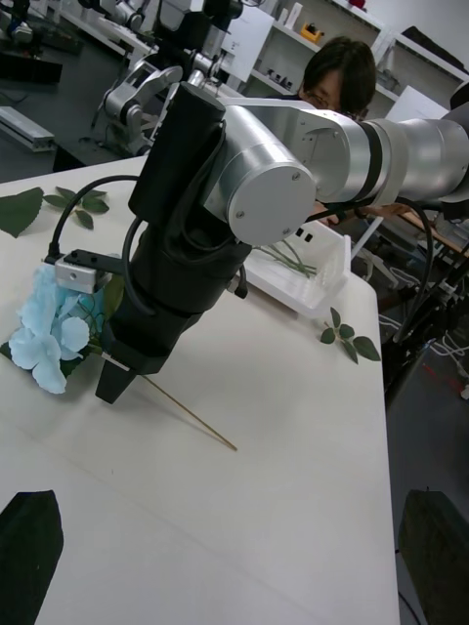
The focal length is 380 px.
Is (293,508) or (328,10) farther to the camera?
(328,10)

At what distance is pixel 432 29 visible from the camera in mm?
4174

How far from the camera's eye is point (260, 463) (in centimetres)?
43.1

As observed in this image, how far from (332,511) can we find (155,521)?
0.681 ft

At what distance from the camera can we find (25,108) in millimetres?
2820

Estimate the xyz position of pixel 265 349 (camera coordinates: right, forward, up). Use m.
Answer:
(0.051, 0.601, -0.057)

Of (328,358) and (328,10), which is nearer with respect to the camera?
(328,358)

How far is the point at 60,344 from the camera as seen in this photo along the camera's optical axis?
345 millimetres

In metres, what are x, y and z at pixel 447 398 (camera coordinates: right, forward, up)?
(1.339, 2.374, -0.539)

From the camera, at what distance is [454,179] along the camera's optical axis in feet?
1.237

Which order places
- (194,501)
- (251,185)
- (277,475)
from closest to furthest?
(251,185)
(194,501)
(277,475)

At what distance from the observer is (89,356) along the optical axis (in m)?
0.432

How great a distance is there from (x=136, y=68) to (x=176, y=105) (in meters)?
2.153

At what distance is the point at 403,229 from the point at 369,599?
3.358 metres

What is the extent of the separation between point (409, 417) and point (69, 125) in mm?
3146

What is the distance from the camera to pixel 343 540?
1.332ft

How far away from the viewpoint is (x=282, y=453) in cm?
45.7

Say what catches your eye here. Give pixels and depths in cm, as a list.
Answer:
- stem [213,431]: 43.5 cm
- blue flower [44,330]: 33.7 cm
